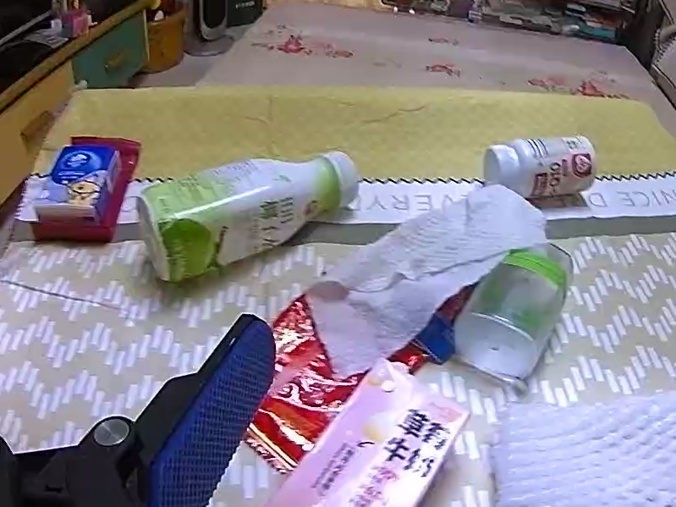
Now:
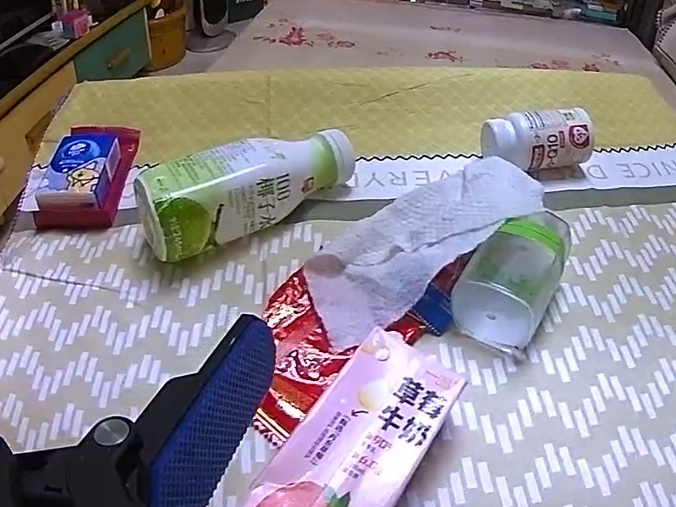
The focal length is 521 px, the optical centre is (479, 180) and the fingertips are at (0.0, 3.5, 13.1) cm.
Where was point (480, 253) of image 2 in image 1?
[483, 285]
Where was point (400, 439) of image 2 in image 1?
[405, 471]
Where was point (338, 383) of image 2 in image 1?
[344, 414]
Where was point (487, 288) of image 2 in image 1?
[491, 320]
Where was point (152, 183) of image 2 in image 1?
[155, 203]
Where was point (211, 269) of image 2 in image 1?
[212, 290]
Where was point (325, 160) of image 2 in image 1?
[328, 183]
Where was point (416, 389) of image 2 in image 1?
[421, 421]
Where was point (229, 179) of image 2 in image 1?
[233, 200]
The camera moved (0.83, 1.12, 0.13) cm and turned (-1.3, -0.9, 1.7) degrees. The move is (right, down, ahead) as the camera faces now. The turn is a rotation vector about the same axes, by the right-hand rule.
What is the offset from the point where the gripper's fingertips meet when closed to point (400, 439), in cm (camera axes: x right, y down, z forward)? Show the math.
In image 1: (405, 471)
Lens distortion: large, but it mostly cancels out here
With the camera's turn undone = (405, 471) rotated by (1.3, 0.9, -1.7) degrees = (423, 457)
Shift in x = 423 - 400 = 23 px
Pixels from centre = 423 - 479 = -56 px
Depth = (focal length * move right - pixels from centre * move ahead) / shift = (521 * 0.83 - (-56) * 0.13) / 23 = (432.43 - (-7.28)) / 23 = 439.71 / 23 = 19.1 cm
Right of the camera ~ -3.2 cm
Down from the camera ~ 10.5 cm
Offset = (right, down, depth) - fingertips = (-3.2, 10.5, 19.1) - (0.0, 3.5, 13.1) = (-3.2, 7.0, 6.0) cm
Would closing now pinch that exact spot? no
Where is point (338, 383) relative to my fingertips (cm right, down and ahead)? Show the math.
In image 1: (344, 414)
Lens distortion: too large to triangulate
Depth by eye ~ 20.4 cm
Right of the camera ~ -6.0 cm
Down from the camera ~ 8.6 cm
Offset = (right, down, depth) - fingertips = (-6.0, 8.6, 20.4) - (0.0, 3.5, 13.1) = (-6.0, 5.1, 7.3) cm
Would closing now pinch that exact spot? no
